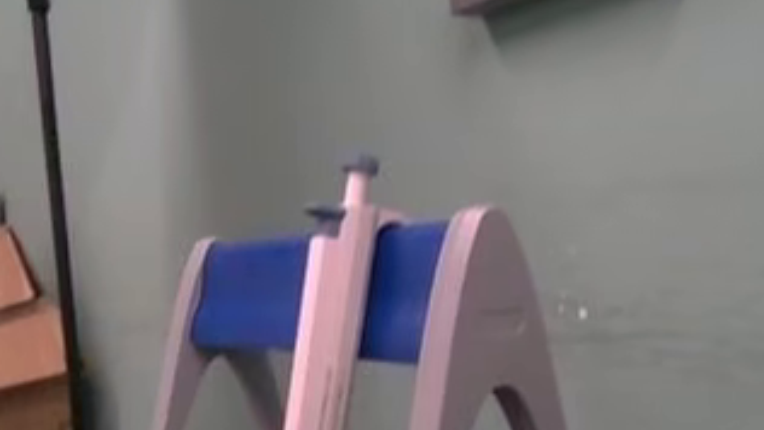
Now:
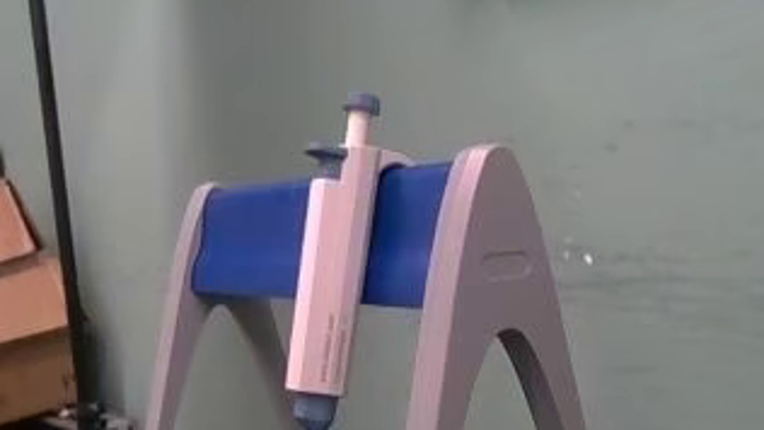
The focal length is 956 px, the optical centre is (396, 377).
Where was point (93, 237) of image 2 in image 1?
[92, 285]
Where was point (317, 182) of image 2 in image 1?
[316, 240]
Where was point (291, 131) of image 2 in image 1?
[291, 187]
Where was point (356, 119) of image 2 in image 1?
[355, 179]
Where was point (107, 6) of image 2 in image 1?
[112, 60]
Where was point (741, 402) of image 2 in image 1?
out of view
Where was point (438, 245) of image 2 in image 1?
[434, 303]
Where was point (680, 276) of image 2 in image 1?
[673, 331]
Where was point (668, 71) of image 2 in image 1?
[659, 131]
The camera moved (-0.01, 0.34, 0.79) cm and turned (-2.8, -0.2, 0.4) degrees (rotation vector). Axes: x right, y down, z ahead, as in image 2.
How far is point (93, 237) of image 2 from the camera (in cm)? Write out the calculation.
Match in image 1: (92, 285)
Lens distortion: small
With the camera's turn undone = (92, 285) rotated by (2.8, 0.2, -0.4) degrees = (93, 240)
Disparity in y = 240 - 237 = 3 px, too small to triangulate
Depth by eye ≈ 192.1 cm
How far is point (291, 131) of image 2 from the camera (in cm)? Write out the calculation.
Match in image 1: (291, 187)
Lens distortion: small
With the camera's turn undone = (291, 187) rotated by (2.8, 0.2, -0.4) degrees = (292, 139)
Disparity in y = 139 - 131 = 8 px, too small to triangulate
Depth by eye ≈ 124.6 cm
